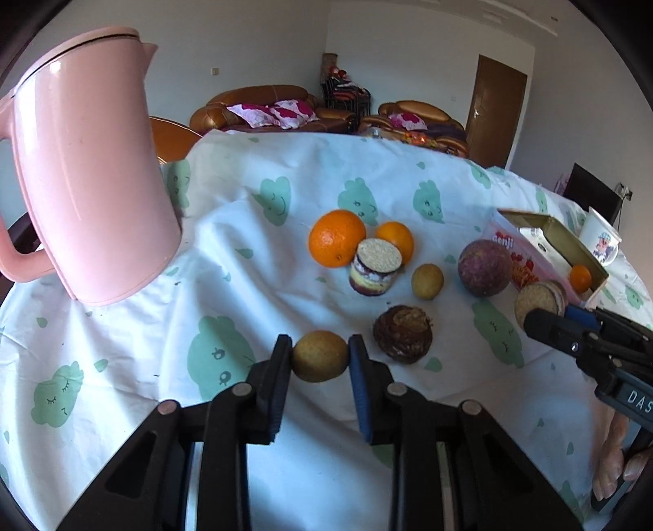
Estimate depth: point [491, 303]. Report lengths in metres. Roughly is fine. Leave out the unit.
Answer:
0.18
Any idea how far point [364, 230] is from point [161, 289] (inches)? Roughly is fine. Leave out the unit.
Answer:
7
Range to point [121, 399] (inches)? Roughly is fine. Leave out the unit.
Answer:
4
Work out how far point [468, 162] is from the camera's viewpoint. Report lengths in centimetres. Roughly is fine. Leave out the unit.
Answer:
30
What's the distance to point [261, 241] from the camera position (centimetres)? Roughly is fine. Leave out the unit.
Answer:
19
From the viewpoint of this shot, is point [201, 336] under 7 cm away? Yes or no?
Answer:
No.
